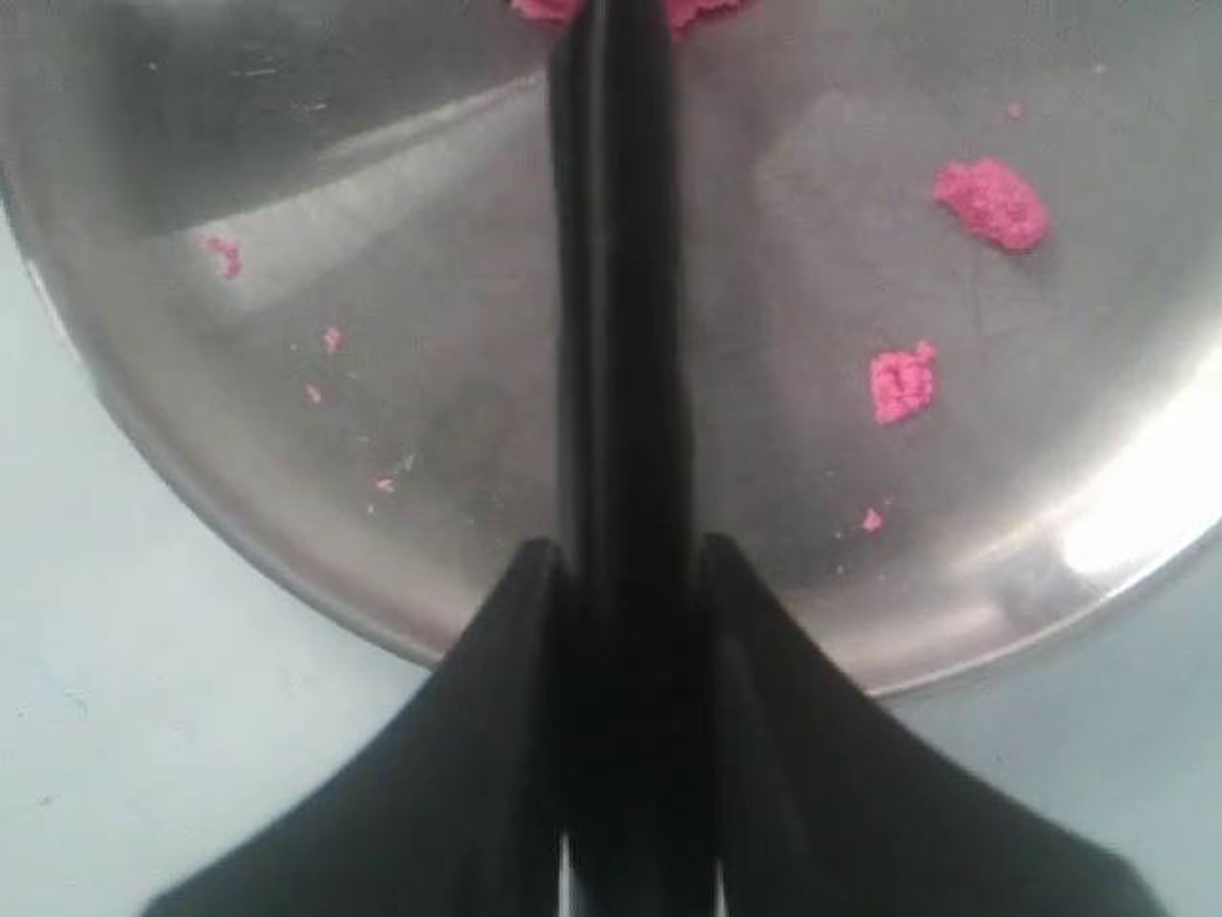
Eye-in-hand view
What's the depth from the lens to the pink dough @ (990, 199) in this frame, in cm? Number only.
16.8

